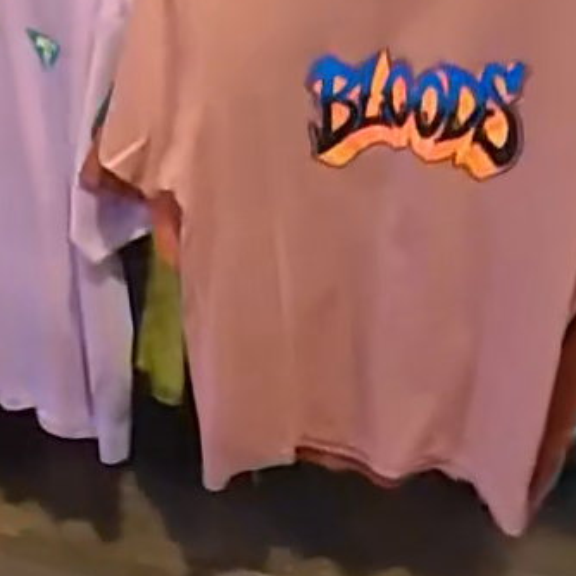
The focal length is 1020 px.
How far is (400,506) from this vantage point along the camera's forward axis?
1.636 metres

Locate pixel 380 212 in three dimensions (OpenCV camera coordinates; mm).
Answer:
(89, -73, 1021)

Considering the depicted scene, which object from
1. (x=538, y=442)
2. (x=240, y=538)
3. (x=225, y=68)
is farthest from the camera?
(x=240, y=538)

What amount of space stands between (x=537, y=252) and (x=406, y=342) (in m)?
0.183

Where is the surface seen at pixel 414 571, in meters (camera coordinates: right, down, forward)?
(0.199, 0.447, 1.593)

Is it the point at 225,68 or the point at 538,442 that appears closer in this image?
the point at 225,68

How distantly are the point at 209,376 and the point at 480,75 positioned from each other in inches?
17.67

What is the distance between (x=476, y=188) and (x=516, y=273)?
4.23 inches

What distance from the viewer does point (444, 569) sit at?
1.596 m

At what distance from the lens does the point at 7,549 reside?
1.612 meters

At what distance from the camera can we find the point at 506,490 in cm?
117.2

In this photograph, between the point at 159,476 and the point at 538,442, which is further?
the point at 159,476

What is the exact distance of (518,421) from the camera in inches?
44.75

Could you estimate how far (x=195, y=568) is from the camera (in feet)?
5.243

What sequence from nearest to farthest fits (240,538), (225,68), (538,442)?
(225,68)
(538,442)
(240,538)

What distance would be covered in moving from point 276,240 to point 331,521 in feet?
2.371

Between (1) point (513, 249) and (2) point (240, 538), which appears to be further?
(2) point (240, 538)

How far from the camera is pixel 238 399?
119.2 centimetres

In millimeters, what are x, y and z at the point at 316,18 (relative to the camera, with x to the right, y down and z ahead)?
(22, -227, 887)

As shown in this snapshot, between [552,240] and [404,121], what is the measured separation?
0.622ft

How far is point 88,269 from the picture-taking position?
1.061 m

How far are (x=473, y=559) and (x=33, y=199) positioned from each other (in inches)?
35.05

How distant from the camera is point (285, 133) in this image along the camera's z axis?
3.166ft
